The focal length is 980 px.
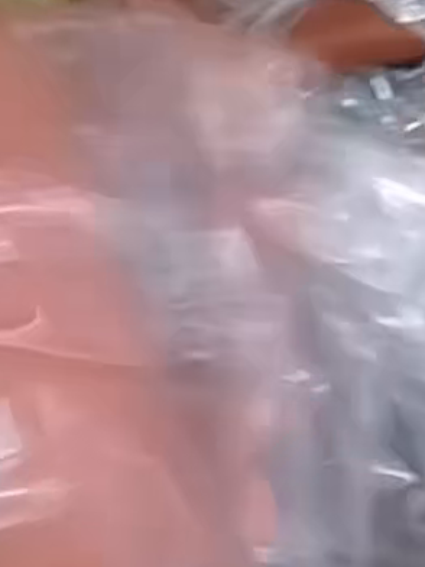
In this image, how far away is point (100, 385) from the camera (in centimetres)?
22.5

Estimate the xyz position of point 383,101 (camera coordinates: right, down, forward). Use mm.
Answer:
(118, -126, 681)

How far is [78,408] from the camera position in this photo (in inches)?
8.72

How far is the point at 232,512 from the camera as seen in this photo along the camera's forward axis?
0.26 meters

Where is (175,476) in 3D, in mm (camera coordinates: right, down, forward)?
(-9, 46, 241)

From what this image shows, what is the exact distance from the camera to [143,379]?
9.13 inches

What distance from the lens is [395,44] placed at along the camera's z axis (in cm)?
66.5

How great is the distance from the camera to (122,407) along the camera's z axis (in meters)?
0.23

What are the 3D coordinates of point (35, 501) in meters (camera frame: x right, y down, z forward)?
(-0.038, 0.046, 0.213)

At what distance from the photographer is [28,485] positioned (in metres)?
0.21

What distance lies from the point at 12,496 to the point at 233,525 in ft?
0.24

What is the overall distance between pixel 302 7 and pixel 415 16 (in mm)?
76

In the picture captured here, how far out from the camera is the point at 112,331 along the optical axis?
0.23 meters

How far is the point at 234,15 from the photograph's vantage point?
0.66 meters
